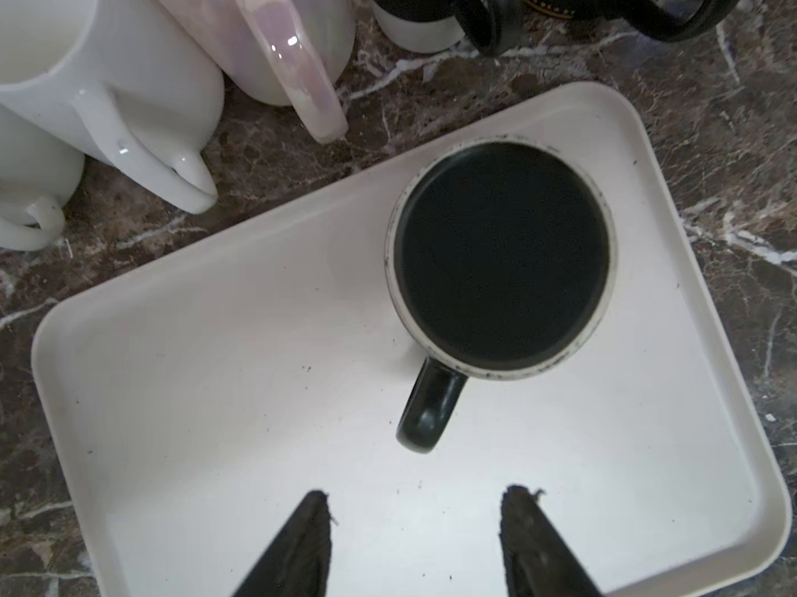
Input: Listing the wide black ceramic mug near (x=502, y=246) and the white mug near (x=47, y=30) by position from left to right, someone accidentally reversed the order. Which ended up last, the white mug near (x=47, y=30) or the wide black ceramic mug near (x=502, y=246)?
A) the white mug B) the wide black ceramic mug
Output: A
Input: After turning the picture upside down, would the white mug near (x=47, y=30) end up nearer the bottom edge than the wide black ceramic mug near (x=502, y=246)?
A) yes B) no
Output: A
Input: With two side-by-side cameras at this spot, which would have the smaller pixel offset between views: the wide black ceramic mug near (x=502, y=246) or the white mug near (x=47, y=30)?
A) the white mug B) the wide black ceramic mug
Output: A
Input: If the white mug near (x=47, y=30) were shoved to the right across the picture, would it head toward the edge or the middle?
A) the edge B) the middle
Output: B
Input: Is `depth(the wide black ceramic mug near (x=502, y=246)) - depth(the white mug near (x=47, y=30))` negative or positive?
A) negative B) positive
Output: A
